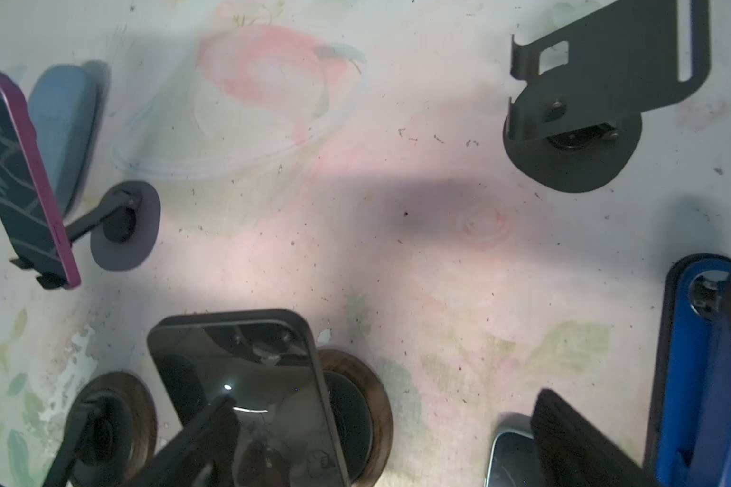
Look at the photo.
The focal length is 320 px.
Query: Side of the black glossy-screened phone at (244,355) with respect to the end effector: left or right?
1: right
2: left
Result: 2
Query: From the fingertips, how far forward (along the gripper axis) is the black glossy-screened phone at (244,355)?
1: 3.2 cm
2: 6.7 cm
Result: 1
